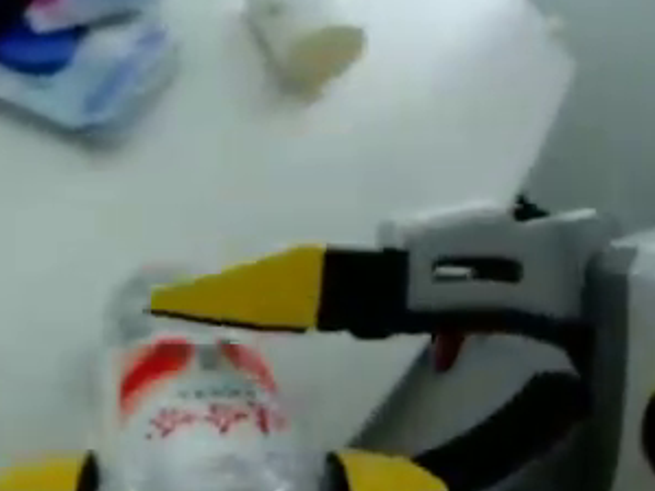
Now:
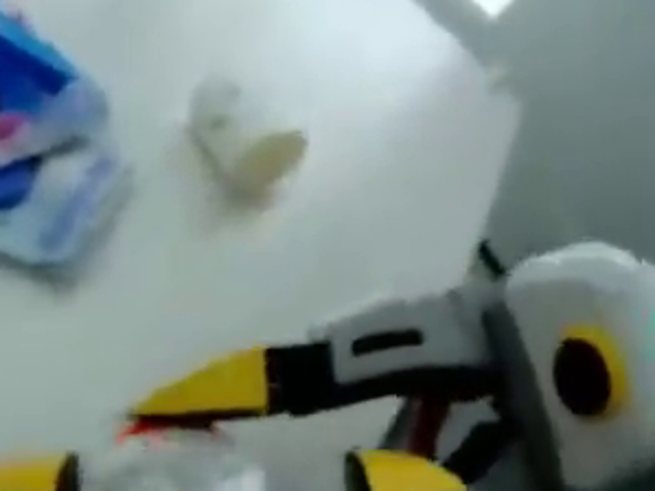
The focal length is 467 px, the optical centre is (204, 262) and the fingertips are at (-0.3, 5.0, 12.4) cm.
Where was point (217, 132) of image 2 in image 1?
[273, 19]
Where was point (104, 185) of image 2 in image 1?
[153, 55]
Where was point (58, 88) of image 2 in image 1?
out of view
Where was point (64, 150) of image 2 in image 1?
[112, 22]
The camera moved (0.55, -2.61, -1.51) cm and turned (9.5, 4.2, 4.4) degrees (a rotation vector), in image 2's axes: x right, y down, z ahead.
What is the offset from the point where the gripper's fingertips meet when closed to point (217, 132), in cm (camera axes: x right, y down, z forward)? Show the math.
Same point in image 1: (273, 19)
Lens distortion: too large to triangulate
Depth ≈ 33.8 cm
Right of the camera ≈ 1.0 cm
Down from the camera ≈ -9.7 cm
From the fingertips = (right, down, depth) - fingertips = (1.0, -9.7, 33.8) - (-0.3, 5.0, 12.4) = (1.3, -14.7, 21.4) cm
Between the fingers? no
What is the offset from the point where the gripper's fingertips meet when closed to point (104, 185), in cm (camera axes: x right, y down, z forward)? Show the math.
Same point in image 1: (153, 55)
Lens distortion: too large to triangulate
Depth ≈ 28.5 cm
Right of the camera ≈ -6.3 cm
Down from the camera ≈ -4.9 cm
From the fingertips = (right, down, depth) - fingertips = (-6.3, -4.9, 28.5) - (-0.3, 5.0, 12.4) = (-6.0, -9.9, 16.1) cm
Between the fingers? no
